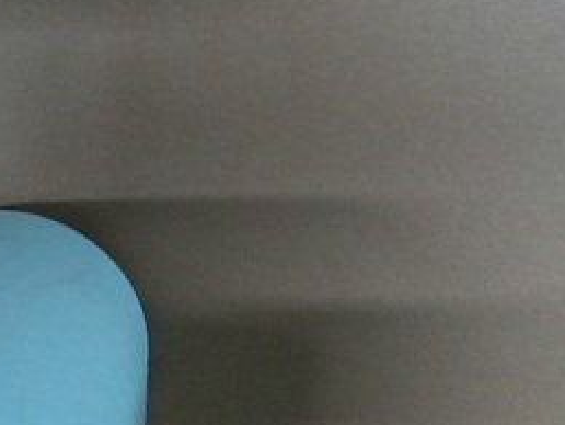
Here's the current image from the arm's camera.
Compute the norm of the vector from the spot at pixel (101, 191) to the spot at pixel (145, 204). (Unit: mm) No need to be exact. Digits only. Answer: 9
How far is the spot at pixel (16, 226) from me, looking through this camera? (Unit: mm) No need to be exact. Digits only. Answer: 164
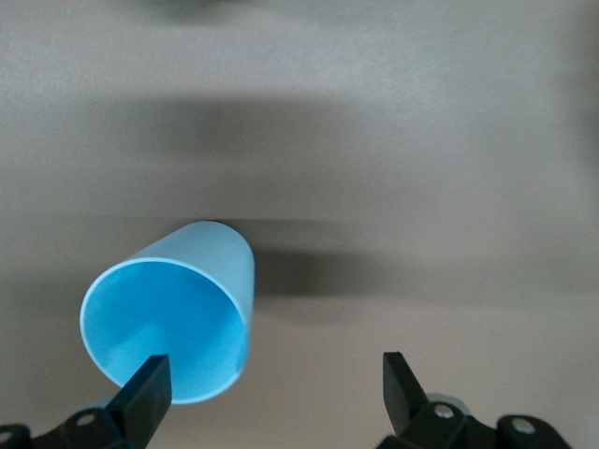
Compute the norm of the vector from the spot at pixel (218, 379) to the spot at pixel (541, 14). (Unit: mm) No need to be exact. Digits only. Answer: 253
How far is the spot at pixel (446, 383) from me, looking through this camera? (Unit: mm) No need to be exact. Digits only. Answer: 269
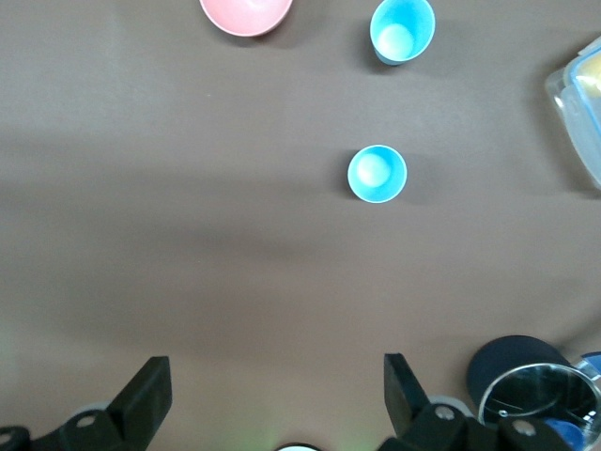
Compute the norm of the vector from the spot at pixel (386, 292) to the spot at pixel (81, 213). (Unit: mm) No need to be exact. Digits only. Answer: 553
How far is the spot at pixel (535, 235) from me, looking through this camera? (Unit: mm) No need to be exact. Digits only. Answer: 554
